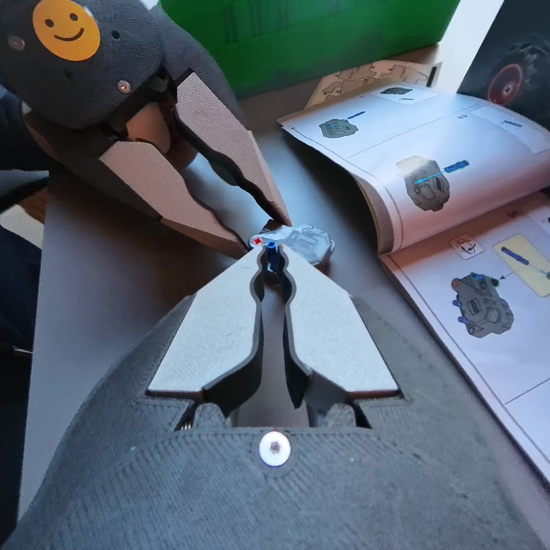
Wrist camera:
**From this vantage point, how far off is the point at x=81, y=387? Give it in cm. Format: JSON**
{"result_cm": 16.3}

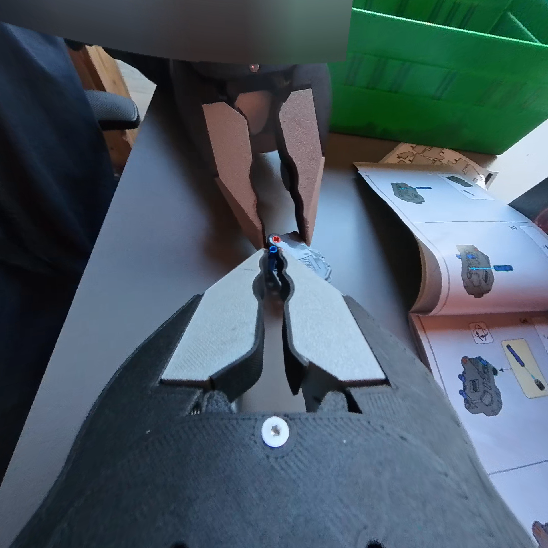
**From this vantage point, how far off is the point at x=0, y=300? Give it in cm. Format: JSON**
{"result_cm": 15.5}

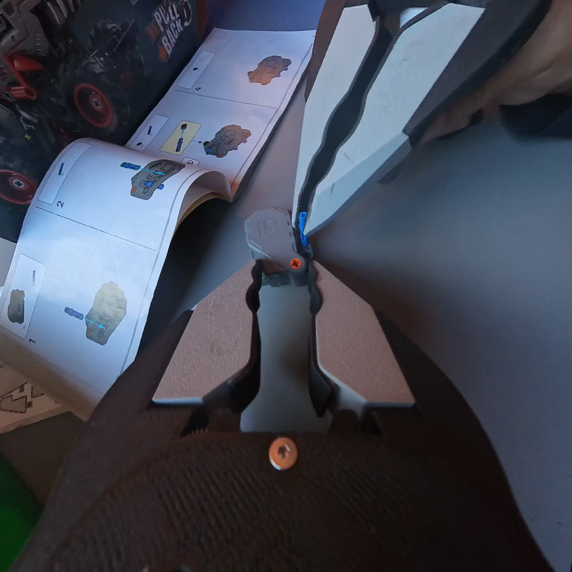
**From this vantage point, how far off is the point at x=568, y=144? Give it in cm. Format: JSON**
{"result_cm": 16.7}

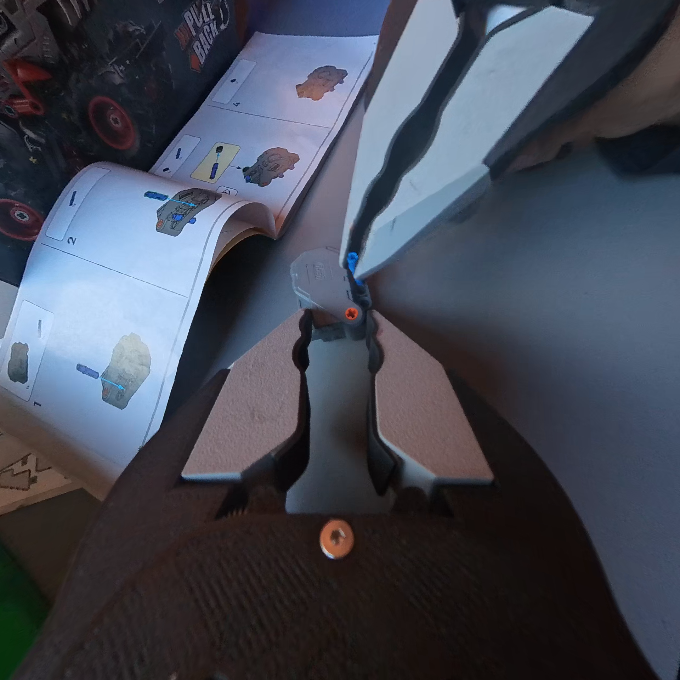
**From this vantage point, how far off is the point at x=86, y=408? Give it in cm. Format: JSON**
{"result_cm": 15.6}

